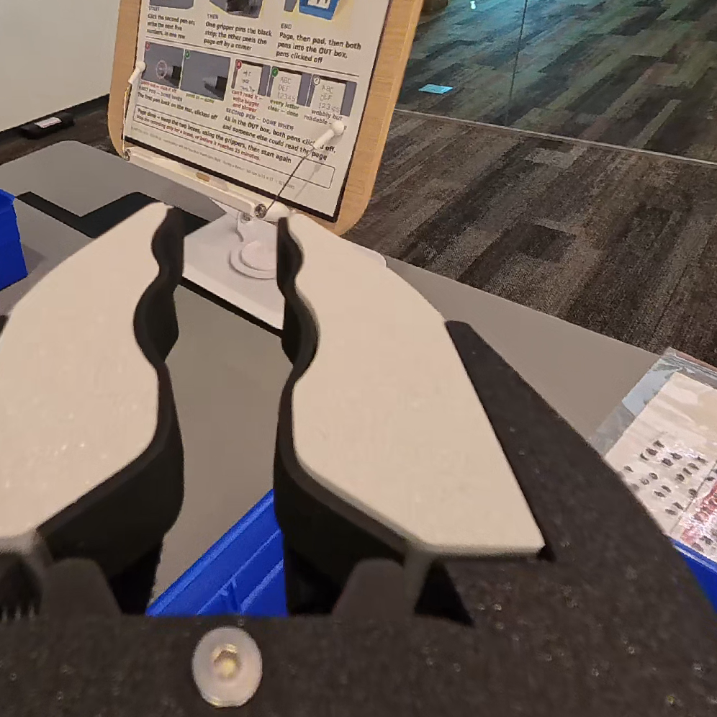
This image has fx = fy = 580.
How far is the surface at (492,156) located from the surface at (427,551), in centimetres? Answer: 273.3 cm
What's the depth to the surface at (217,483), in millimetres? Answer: 430 mm
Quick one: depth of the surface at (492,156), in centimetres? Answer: 258.5 cm
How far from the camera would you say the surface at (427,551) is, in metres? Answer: 0.069 m
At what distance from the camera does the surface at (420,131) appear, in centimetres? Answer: 281.1 cm
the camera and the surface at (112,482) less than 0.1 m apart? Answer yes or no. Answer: Yes
